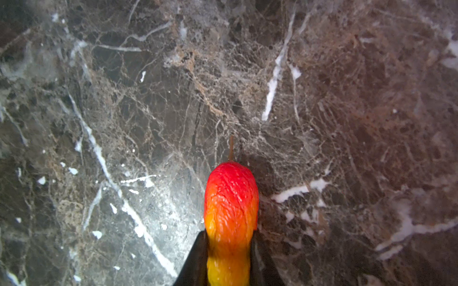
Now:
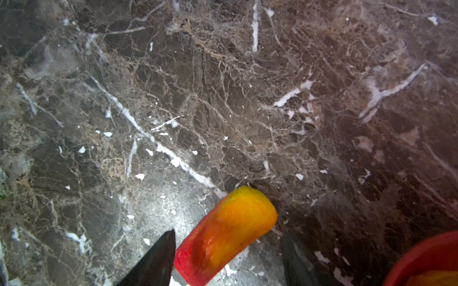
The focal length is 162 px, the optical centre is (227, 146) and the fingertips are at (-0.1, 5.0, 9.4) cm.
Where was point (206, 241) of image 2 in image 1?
out of view
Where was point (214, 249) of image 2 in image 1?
out of view
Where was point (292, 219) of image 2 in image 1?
out of view
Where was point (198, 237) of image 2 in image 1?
out of view
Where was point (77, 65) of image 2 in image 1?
[57, 76]
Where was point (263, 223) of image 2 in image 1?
out of view
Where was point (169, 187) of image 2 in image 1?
[125, 259]
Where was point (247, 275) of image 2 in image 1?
out of view
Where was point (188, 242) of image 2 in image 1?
out of view
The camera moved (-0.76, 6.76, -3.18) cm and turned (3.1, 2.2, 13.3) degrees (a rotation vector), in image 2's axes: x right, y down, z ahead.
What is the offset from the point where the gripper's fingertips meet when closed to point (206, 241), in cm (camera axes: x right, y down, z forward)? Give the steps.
Match in image 1: out of view, so can't triangulate
Depth ≈ 10.6 cm
Right of the camera ≈ -1.4 cm
Down from the camera ≈ 5.8 cm
From the fingertips = (right, down, depth) − fingertips = (-1.4, 5.8, 10.6) − (-0.1, 5.0, 9.4) = (-1.3, 0.8, 1.2) cm
Would the fingertips close on that exact spot? maybe
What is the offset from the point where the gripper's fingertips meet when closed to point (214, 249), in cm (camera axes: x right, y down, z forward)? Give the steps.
Match in image 1: out of view, so can't triangulate
Depth ≈ 10.5 cm
Right of the camera ≈ -0.8 cm
Down from the camera ≈ 6.3 cm
From the fingertips = (right, down, depth) − fingertips = (-0.8, 6.3, 10.5) − (-0.1, 5.0, 9.4) = (-0.7, 1.3, 1.1) cm
Would the fingertips close on that exact spot? maybe
